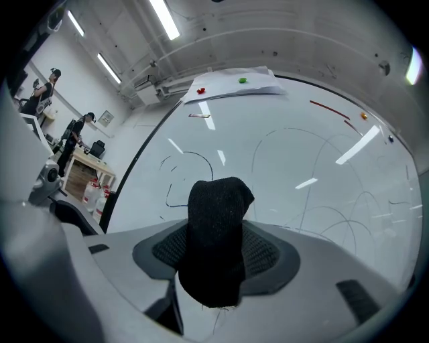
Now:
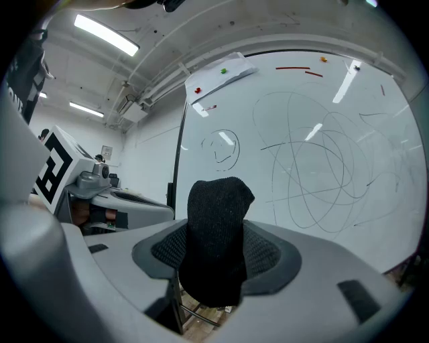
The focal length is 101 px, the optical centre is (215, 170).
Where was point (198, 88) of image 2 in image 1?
[203, 89]
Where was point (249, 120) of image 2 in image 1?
[244, 158]
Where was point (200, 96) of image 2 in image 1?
[199, 98]
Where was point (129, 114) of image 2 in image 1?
[143, 93]
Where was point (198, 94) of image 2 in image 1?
[198, 95]
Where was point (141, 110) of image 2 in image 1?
[155, 95]
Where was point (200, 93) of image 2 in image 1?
[201, 94]
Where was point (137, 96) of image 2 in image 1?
[159, 80]
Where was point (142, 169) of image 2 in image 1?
[128, 152]
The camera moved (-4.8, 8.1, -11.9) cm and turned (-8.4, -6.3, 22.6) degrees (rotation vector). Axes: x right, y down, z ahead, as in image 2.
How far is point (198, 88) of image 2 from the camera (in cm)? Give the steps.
Match in image 1: (203, 89)
Lens distortion: too large to triangulate
Depth by eye: about 37.1 cm
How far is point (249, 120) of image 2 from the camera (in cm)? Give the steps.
Match in image 1: (244, 158)
Lens distortion: small
Without the rotation = (244, 158) rotated by (8.4, 6.3, -22.6) degrees = (247, 129)
Shift in y = 129 - 120 = 9 px, too small to triangulate
Depth by eye: about 26.3 cm
